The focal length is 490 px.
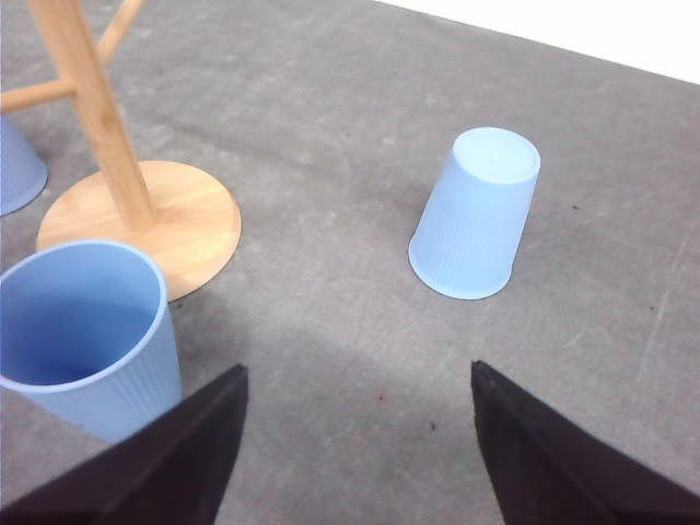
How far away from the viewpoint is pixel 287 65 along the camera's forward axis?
562 mm

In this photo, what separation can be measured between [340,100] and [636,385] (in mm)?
381

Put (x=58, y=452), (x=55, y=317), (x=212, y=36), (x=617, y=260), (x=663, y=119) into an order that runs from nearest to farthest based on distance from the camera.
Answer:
(x=55, y=317) < (x=58, y=452) < (x=617, y=260) < (x=663, y=119) < (x=212, y=36)

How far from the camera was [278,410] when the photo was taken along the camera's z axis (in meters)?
0.316

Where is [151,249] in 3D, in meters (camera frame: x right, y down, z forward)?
(-0.156, -0.009, 0.373)

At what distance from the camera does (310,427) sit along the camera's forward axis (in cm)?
31.1

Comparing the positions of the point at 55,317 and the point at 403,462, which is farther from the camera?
the point at 403,462

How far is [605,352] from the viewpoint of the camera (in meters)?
0.359

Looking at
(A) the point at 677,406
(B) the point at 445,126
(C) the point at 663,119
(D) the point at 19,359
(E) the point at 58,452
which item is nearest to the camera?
(D) the point at 19,359

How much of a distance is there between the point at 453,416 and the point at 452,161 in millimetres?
166

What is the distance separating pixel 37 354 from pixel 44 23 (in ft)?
0.560

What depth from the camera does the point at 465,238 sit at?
0.340 metres

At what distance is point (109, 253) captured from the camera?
0.257 meters

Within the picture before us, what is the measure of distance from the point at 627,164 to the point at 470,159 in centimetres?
26.6

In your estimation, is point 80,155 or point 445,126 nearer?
point 80,155

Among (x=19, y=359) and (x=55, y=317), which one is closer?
(x=19, y=359)

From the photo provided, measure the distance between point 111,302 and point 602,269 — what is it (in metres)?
0.362

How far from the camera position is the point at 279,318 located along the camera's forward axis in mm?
357

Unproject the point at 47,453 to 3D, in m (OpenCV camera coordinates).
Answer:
(-0.182, 0.112, 0.290)

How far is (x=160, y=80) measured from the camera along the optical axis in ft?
1.729

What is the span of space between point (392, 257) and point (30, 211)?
0.975ft

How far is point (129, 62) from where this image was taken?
54.4 cm

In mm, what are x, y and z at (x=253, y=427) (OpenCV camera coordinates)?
(-66, 103, 308)
